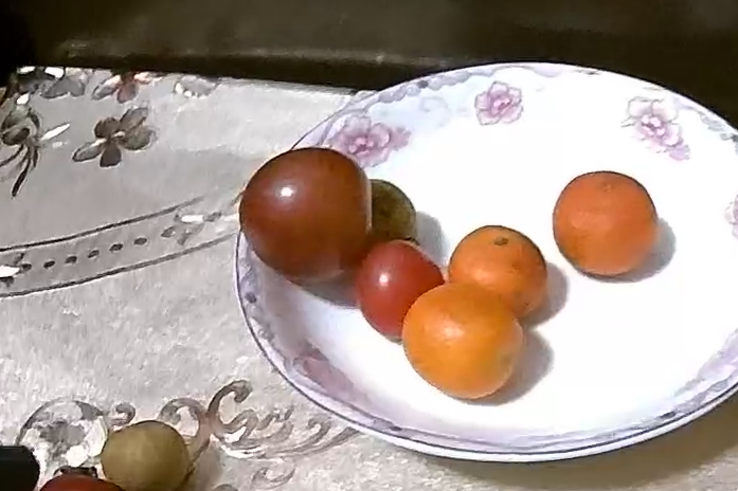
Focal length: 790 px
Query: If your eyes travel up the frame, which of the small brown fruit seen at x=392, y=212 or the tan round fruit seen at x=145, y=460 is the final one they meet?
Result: The small brown fruit
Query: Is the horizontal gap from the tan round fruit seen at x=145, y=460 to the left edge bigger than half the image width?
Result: No
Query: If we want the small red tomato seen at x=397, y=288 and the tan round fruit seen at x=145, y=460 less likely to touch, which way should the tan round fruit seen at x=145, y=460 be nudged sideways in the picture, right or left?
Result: Left
